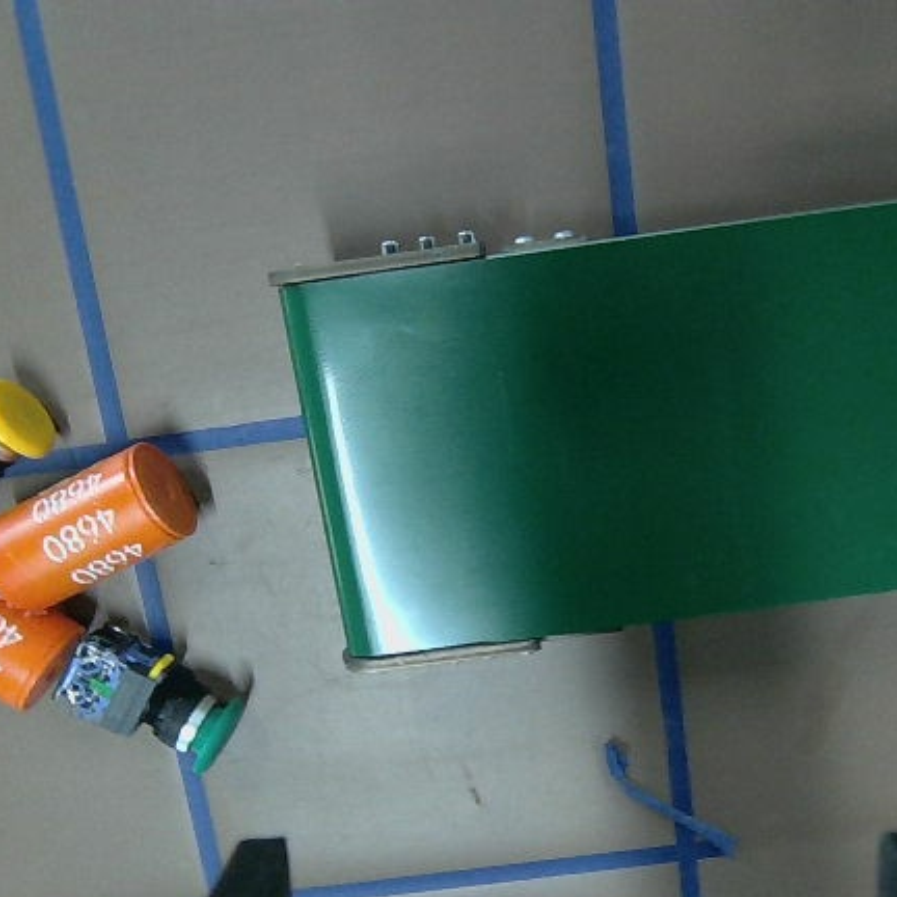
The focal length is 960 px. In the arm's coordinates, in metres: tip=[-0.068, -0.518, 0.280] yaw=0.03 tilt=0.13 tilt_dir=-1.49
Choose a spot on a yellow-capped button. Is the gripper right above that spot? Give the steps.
Yellow-capped button: pixel (13, 416)
Where the gripper would land: (542, 522)
Error right in the picture ≈ -0.222 m
Error up in the picture ≈ 0.036 m
Picture right, in the arm's axes = (cos(yaw), sin(yaw)) = (cos(0.03), sin(0.03)) = (1.000, 0.030)
Picture up, in the arm's axes = (-sin(yaw), cos(yaw)) = (-0.030, 1.000)
Move = error right × picture right + error up × picture up = -0.222 × (1.000, 0.030) + 0.036 × (-0.030, 1.000) = (-0.223, 0.029) m
Target = tip + move = (-0.068, -0.518) + (-0.223, 0.029) = (-0.291, -0.489) m
Distance to move = √((-0.223)² + 0.029²) = 0.225 m
Lined up (within 0.02 m)? 0.225 ≥ 0.02, so no
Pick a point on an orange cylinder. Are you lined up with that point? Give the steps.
Orange cylinder: pixel (104, 520)
Where the gripper would land: (542, 522)
Error right in the picture ≈ -0.179 m
Error up in the picture ≈ -0.005 m
Picture right, in the arm's axes = (cos(yaw), sin(yaw)) = (cos(0.03), sin(0.03)) = (1.000, 0.030)
Picture up, in the arm's axes = (-sin(yaw), cos(yaw)) = (-0.030, 1.000)
Move = error right × picture right + error up × picture up = -0.179 × (1.000, 0.030) + (-0.005) × (-0.030, 1.000) = (-0.179, -0.010) m
Target = tip + move = (-0.068, -0.518) + (-0.179, -0.010) = (-0.247, -0.528) m
Distance to move = √((-0.179)² + (-0.010)²) = 0.179 m
Lined up (within 0.02 m)? 0.179 ≥ 0.02, so no
